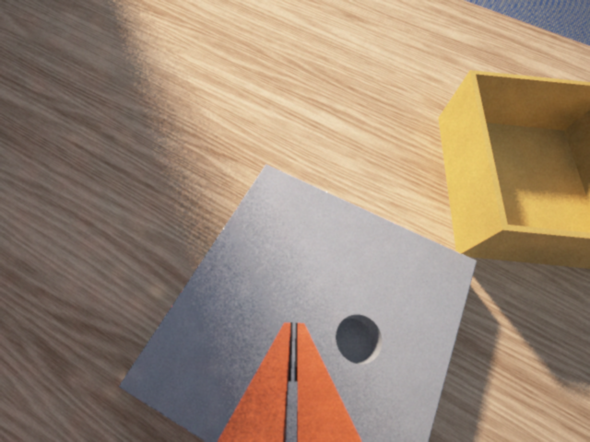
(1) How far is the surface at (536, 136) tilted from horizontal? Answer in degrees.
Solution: 0°
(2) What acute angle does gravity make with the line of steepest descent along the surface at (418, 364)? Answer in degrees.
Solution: 90°
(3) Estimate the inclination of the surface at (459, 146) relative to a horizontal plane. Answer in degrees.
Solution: 90°
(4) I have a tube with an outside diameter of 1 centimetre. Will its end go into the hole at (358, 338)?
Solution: yes
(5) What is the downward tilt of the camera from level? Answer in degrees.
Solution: 66°
